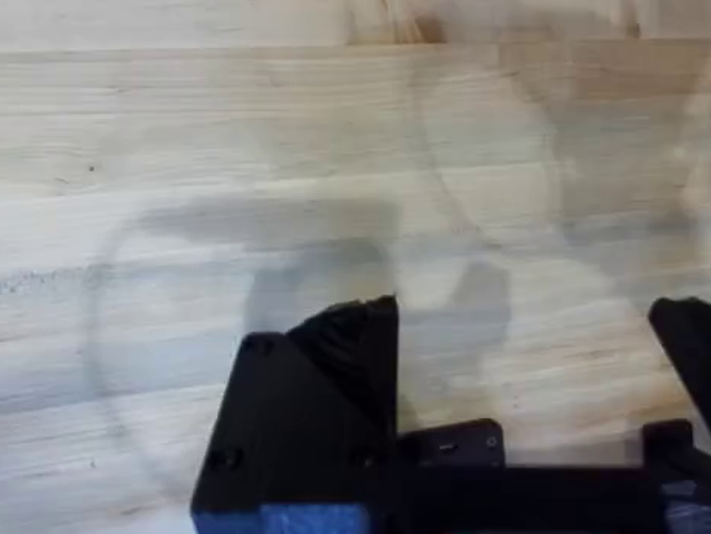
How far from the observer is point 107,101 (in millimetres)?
381

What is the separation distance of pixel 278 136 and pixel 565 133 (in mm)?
221

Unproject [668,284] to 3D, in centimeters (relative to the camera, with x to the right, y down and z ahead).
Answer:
(26.3, 1.5, 45.2)

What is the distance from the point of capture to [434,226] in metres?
0.419

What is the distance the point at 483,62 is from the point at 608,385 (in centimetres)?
27.7

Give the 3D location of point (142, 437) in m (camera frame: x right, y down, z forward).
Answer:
(-0.145, 0.117, 0.396)

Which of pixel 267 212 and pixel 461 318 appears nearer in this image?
pixel 267 212

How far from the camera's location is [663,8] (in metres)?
0.436

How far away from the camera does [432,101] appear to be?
1.355 feet

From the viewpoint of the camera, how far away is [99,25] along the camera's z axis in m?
0.378

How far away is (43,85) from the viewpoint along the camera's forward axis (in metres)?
0.375

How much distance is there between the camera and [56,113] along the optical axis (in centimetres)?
37.7

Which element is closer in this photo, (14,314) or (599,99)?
(14,314)

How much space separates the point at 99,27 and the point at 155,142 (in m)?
0.079

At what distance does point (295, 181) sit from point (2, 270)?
19.5 cm

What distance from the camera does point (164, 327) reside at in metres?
0.394

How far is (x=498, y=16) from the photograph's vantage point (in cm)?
41.7

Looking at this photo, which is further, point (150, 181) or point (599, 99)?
point (599, 99)

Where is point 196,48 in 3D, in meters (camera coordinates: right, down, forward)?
(-0.106, -0.146, 0.387)

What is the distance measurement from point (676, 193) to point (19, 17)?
1.616ft

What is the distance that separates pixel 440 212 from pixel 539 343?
13.2cm
